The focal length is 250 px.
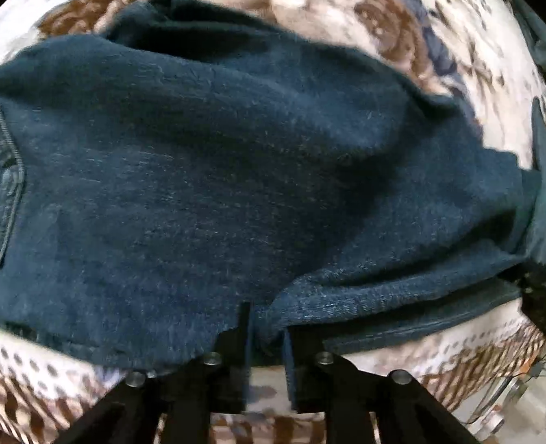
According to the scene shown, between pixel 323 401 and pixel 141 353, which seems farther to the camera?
pixel 141 353

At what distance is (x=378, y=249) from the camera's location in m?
0.112

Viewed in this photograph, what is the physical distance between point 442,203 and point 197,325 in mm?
142

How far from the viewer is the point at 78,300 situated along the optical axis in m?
0.093

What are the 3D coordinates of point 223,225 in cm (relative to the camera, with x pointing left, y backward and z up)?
(2.1, -10.5, -0.1)

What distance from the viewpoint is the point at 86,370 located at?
103 millimetres

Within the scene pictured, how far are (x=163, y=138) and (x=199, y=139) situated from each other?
16 mm

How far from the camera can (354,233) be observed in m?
0.116

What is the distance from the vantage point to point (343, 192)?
113mm

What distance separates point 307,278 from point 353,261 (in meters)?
0.024

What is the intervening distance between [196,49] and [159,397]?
145 mm

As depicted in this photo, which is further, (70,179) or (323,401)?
(70,179)

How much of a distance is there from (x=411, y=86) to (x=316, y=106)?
0.070 m

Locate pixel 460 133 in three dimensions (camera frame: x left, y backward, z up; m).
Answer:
(-0.116, -0.115, 0.058)

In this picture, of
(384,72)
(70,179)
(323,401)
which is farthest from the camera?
(384,72)

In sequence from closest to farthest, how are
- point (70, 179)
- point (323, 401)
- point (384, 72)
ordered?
point (323, 401), point (70, 179), point (384, 72)

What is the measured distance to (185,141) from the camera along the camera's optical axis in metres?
0.097

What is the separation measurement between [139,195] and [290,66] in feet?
0.306

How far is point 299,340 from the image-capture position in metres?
0.086

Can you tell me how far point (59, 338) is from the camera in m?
0.090

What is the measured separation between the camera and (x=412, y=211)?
115 mm

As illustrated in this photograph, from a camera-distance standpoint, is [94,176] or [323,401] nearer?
[323,401]

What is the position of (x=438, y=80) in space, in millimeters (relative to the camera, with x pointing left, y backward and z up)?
(-121, -131, 106)
